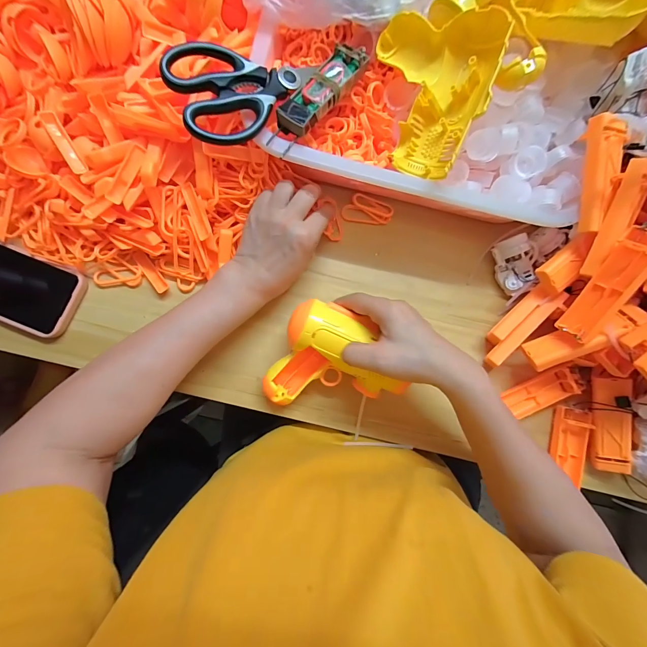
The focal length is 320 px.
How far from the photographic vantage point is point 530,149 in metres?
0.32

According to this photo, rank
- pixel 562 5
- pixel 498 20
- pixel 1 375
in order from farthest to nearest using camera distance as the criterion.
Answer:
pixel 1 375, pixel 562 5, pixel 498 20

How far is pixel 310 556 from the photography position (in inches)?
7.77

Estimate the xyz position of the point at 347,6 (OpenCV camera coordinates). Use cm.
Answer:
(2.2, -28.9, 28.7)

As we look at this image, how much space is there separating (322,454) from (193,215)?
282 mm

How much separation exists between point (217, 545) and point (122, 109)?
1.245ft

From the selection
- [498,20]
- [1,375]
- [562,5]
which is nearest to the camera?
[498,20]

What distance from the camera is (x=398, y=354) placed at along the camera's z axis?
0.891ft

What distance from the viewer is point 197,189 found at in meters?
0.33

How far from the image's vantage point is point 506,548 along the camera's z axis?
238 mm

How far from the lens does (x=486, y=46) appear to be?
0.903 ft

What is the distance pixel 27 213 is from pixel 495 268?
54.8 centimetres

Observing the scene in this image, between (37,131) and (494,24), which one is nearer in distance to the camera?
(494,24)

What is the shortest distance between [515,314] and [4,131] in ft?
1.88

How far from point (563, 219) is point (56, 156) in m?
0.51

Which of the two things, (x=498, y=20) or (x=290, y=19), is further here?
(x=290, y=19)

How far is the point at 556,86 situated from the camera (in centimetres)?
32.0

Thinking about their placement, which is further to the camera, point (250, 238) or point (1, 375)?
point (1, 375)

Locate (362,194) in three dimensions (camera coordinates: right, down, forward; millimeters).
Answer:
(48, -160, 389)

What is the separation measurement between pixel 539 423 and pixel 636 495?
0.432 feet

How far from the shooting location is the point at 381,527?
0.22 m

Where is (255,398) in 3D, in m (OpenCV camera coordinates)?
(-0.078, 0.086, 0.362)

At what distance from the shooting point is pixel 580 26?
27.2 centimetres
